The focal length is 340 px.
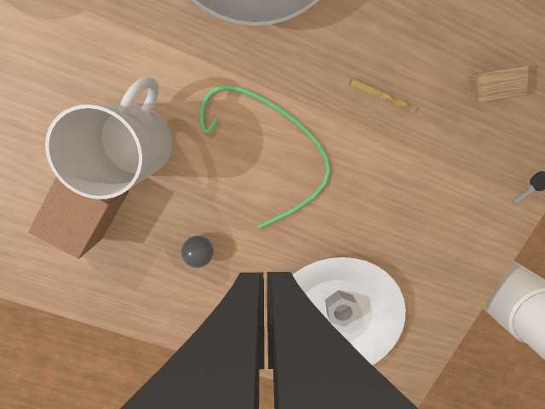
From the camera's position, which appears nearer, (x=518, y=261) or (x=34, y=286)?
(x=34, y=286)

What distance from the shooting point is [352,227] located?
439mm

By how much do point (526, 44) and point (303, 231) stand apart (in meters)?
0.332

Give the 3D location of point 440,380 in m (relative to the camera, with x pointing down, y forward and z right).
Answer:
(0.808, 1.557, 0.772)

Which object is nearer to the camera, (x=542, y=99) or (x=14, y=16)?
(x=14, y=16)

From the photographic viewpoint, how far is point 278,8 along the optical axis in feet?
1.122

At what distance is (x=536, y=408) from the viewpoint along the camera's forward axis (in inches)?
63.99

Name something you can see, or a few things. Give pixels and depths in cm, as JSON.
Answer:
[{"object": "block", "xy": [498, 84], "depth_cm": 37.5}, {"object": "mug", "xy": [107, 145], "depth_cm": 39.5}, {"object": "nut", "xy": [344, 314], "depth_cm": 46.1}, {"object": "plate", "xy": [369, 296], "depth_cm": 46.5}, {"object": "ball", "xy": [197, 251], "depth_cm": 40.0}, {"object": "box", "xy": [74, 219], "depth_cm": 36.2}]

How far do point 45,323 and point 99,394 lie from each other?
0.410 metres

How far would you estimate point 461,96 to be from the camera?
1.303 feet

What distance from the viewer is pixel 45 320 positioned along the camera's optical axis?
139.8cm

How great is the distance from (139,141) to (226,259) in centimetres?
20.5

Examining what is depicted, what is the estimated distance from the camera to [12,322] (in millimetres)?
1394

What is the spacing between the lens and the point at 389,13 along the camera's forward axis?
36.9 cm

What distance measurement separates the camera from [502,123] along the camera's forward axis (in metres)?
0.408

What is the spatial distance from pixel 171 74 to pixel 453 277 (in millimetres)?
445

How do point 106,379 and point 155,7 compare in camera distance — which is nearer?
point 155,7

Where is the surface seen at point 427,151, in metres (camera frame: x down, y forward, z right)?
(-0.065, 0.414, 0.189)
